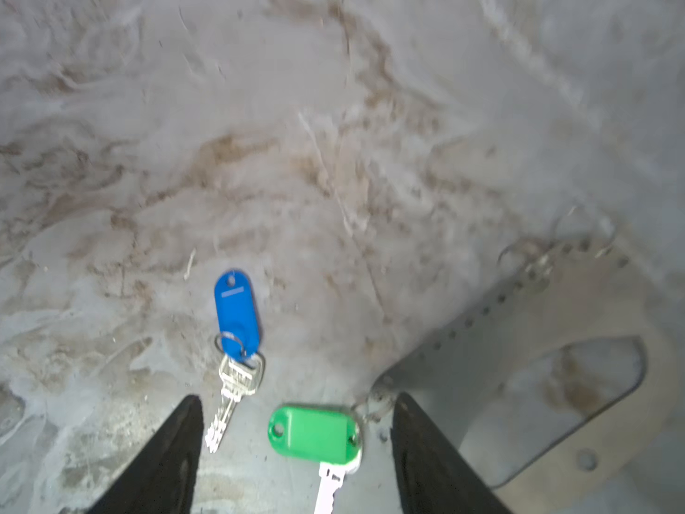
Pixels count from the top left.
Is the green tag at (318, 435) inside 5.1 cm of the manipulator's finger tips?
nope
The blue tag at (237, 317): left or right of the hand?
left
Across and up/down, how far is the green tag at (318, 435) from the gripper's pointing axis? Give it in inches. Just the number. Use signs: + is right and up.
[0.5, -2.9]
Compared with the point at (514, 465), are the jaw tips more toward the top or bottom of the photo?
top
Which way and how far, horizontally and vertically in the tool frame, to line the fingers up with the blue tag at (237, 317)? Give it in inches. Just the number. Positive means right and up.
[-1.3, -1.4]
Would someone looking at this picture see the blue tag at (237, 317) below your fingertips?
nope
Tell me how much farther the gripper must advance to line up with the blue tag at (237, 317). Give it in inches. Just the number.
3.2
